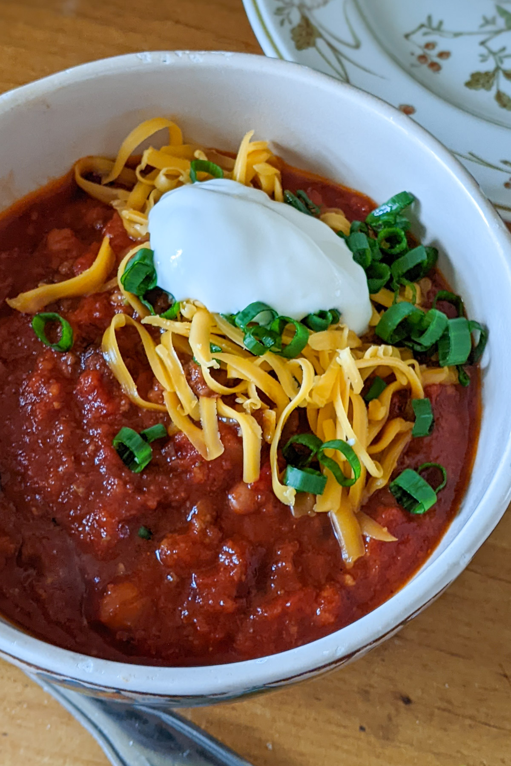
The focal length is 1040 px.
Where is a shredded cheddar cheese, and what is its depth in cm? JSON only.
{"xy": [240, 369], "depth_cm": 24.3}
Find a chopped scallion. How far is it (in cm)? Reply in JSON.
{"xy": [140, 273], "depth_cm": 25.3}
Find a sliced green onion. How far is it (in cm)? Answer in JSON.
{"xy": [390, 210], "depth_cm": 26.8}
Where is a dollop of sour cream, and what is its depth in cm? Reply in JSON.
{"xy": [253, 253], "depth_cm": 24.9}
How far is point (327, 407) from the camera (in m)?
0.246
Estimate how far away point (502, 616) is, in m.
0.252
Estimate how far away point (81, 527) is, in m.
0.237
